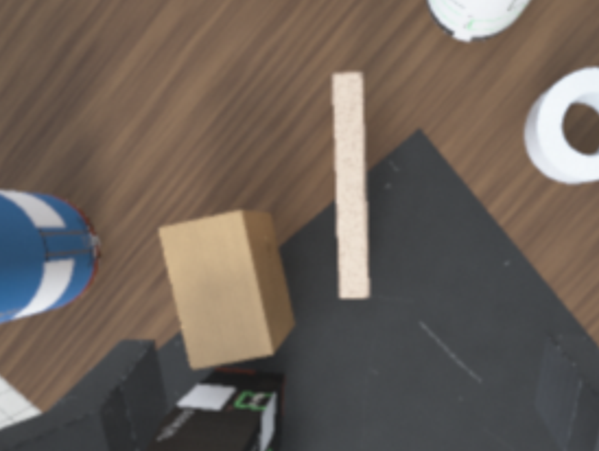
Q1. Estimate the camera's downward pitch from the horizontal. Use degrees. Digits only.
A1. 81

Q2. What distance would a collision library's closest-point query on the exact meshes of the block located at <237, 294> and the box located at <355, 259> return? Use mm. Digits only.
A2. 36

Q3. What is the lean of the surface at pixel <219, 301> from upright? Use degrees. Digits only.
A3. 90

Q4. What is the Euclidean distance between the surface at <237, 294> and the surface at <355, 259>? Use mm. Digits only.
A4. 57

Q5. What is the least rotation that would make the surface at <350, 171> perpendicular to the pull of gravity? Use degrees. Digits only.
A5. 1

